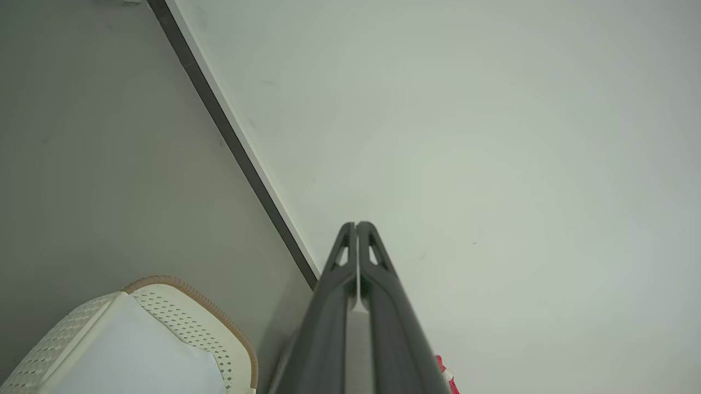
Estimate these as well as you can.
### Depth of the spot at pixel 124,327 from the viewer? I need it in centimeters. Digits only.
36

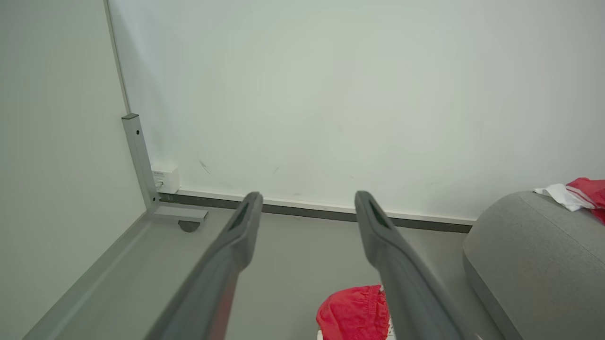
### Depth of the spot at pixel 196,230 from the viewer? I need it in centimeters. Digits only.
79

